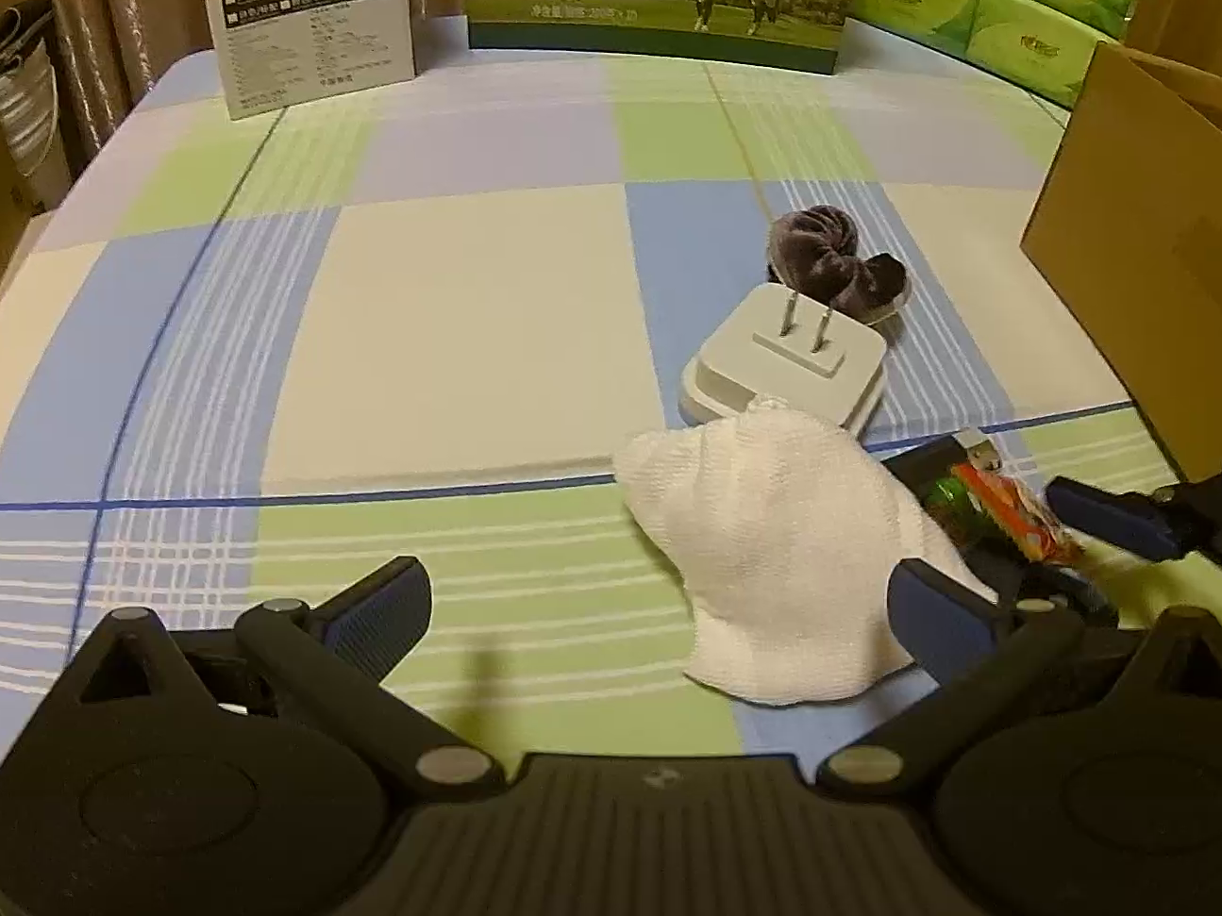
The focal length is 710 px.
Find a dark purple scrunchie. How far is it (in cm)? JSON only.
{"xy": [829, 259], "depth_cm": 25.7}
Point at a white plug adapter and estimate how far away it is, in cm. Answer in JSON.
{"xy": [789, 354], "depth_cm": 23.2}
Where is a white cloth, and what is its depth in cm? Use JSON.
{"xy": [778, 548], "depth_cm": 17.1}
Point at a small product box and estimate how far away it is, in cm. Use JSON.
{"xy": [311, 19], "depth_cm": 35.0}
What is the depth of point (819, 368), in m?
0.23
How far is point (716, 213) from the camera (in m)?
0.34
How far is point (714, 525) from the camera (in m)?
0.17
